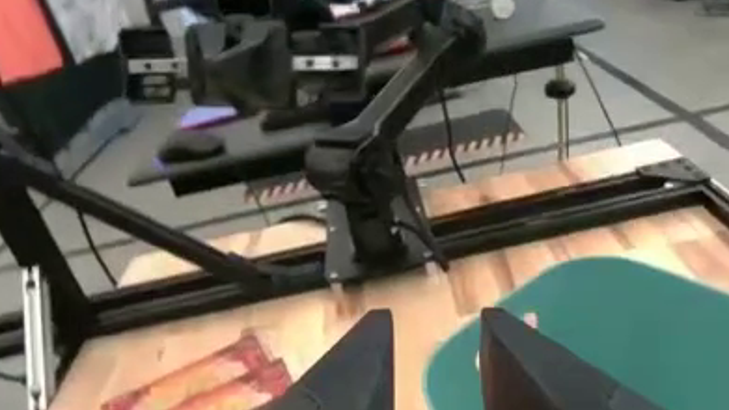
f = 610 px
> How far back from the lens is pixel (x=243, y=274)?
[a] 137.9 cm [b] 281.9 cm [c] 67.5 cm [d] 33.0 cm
c
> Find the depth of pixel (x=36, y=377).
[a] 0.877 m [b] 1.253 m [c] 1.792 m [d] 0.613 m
d
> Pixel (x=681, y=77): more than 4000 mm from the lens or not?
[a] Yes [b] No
b
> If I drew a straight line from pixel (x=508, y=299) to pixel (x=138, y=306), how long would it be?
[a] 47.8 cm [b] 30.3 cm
a
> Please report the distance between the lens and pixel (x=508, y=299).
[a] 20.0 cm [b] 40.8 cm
b
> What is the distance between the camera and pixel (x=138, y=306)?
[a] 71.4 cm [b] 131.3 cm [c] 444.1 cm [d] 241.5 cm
a
